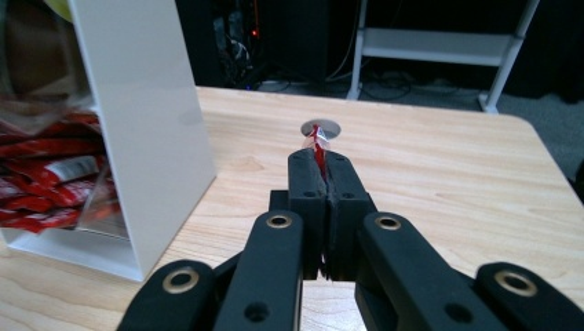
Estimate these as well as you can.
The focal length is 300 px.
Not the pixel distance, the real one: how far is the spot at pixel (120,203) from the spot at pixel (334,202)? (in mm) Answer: approximately 165 mm
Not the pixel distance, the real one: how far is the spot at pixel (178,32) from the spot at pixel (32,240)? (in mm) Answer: approximately 217 mm
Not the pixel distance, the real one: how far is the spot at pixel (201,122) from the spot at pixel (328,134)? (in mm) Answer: approximately 162 mm
